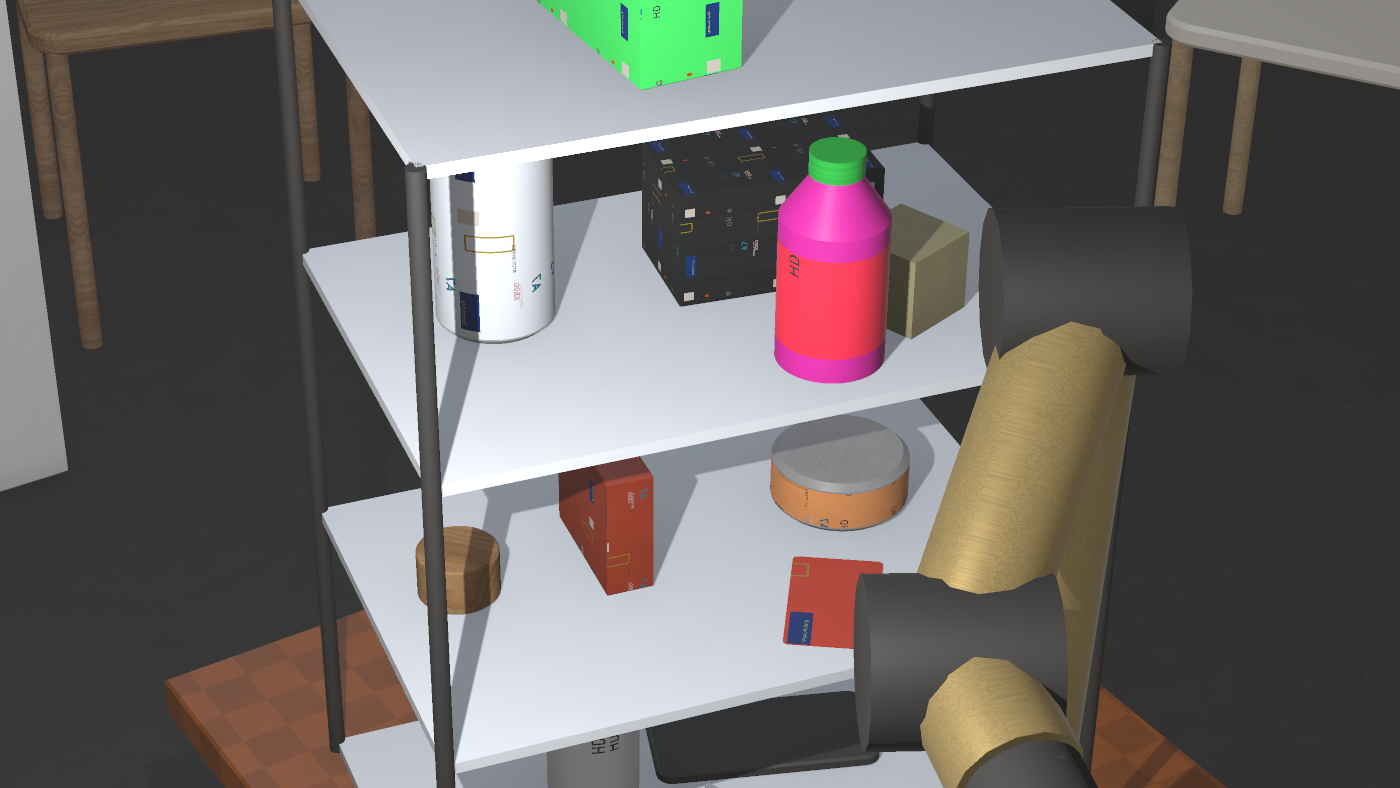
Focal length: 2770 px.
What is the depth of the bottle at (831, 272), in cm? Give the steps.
True span ≈ 13.2 cm
Edge pixels: (827, 382), (838, 137)
Span in the image = √((838 − 827)² + (382 − 137)²) = 245 px
Distance from the camera = focal length × true span / span in the image = 2770 × 13.2 / 245 = 149.2 cm
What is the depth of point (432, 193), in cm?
148.2
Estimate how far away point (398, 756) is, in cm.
177.8
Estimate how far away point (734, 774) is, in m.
1.760
